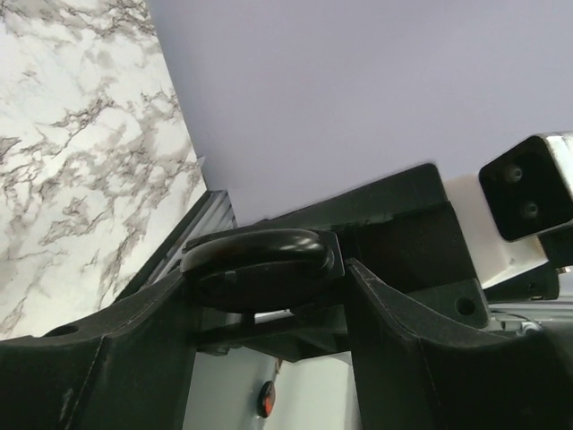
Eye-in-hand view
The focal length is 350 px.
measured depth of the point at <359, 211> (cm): 16
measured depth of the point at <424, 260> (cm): 16
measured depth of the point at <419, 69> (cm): 53
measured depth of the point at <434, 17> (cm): 49
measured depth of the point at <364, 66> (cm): 54
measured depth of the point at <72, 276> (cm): 37
